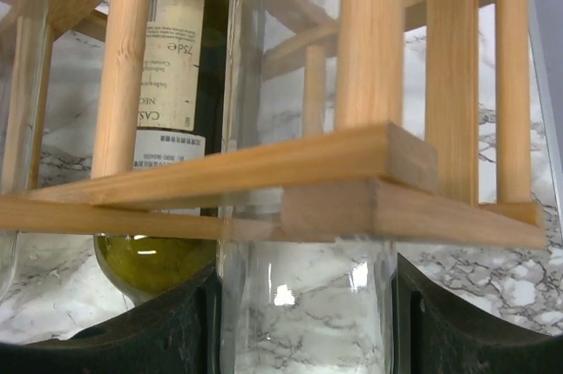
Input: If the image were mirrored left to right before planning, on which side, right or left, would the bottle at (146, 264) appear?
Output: right
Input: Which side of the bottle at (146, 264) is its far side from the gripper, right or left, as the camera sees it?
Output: left
